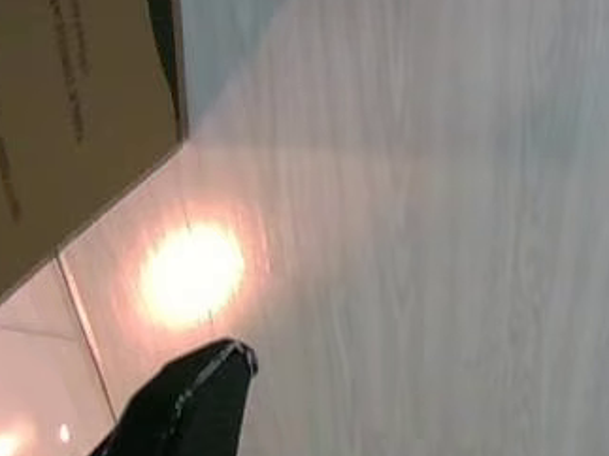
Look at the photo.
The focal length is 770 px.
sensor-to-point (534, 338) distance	77 centimeters
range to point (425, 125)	71 centimeters
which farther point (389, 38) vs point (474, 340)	point (474, 340)
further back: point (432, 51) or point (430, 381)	point (430, 381)
